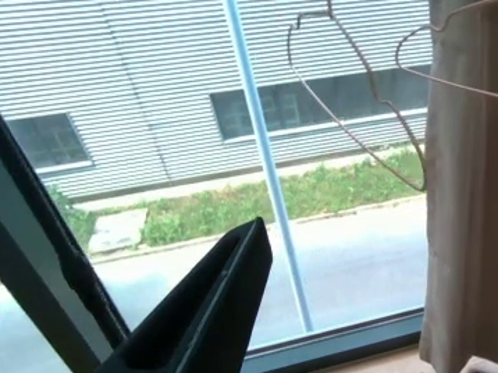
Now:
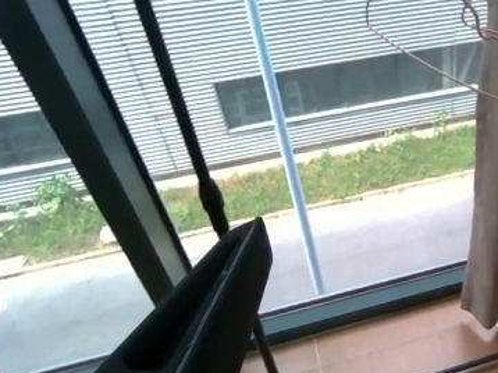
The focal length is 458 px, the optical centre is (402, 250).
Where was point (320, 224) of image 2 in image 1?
[310, 240]
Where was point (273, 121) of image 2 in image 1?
[256, 134]
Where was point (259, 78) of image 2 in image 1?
[243, 91]
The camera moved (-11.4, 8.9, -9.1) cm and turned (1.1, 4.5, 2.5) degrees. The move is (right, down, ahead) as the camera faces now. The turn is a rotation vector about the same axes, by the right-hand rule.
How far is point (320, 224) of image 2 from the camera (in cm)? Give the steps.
Same point in image 1: (310, 240)
Lens distortion: small
With the camera's turn undone = (310, 240) rotated by (-1.1, -4.5, -2.5) degrees = (272, 254)
Parallax in x = 272 - 320 = -48 px
Pixels from centre = 272 - 402 = -130 px
Depth = (focal length × move right - pixels from centre × move ahead) / parallax = (458 × (-11.4) - (-130) × (-9.1)) / (-48) = (-5221.2 - 1183) / (-48) = -6404.2 / (-48) = 133.4 cm
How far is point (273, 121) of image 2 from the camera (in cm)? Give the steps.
Same point in image 1: (256, 134)
Lens distortion: small
With the camera's turn undone = (256, 134) rotated by (-1.1, -4.5, -2.5) degrees = (211, 147)
Parallax in x = 211 - 273 = -62 px
Pixels from centre = 211 - 402 = -191 px
Depth = (focal length × move right - pixels from centre × move ahead) / parallax = (458 × (-11.4) - (-191) × (-9.1)) / (-62) = (-5221.2 - 1738.1) / (-62) = -6959.3 / (-62) = 112.2 cm
